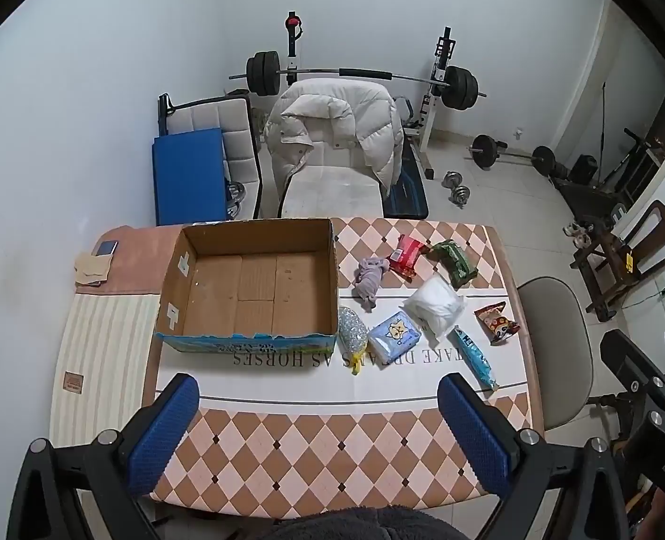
* **farther item, the spot at x=265, y=208 vs the spot at x=168, y=199:** The spot at x=265, y=208
* **spatial distance the spot at x=529, y=203 to the spot at x=290, y=453:** 247.0 centimetres
* **the spot at x=290, y=453 camera range:** 44.7 centimetres
* **the spot at x=529, y=203 depth from viewpoint:** 197.6 centimetres
